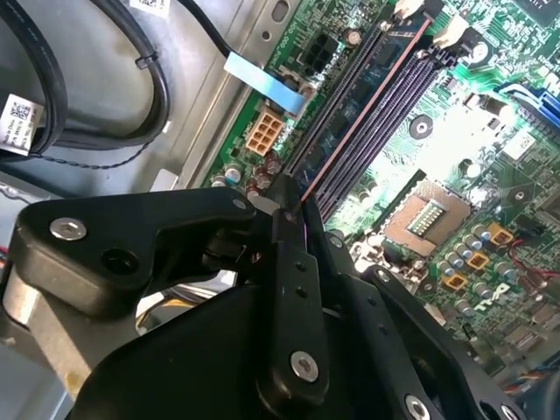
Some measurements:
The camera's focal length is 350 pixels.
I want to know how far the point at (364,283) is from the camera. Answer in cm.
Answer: It's roughly 9.8 centimetres from the lens.
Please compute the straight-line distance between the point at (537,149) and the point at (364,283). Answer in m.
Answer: Close to 0.148 metres.
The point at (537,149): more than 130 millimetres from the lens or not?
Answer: yes
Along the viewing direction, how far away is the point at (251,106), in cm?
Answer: Roughly 16.1 centimetres.
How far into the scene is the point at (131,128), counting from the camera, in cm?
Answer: 17.8 centimetres.
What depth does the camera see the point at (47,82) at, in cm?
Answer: Looks like 13.8 centimetres.
